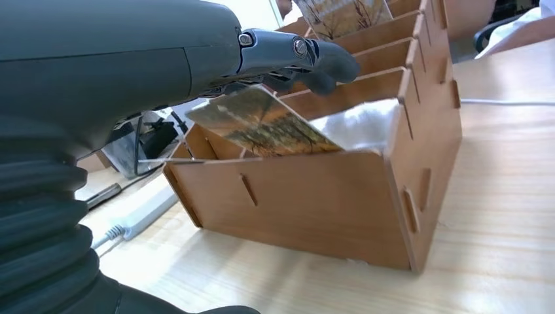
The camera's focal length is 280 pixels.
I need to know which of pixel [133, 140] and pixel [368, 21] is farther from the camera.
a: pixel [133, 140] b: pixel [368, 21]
a
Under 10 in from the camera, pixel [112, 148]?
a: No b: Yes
a
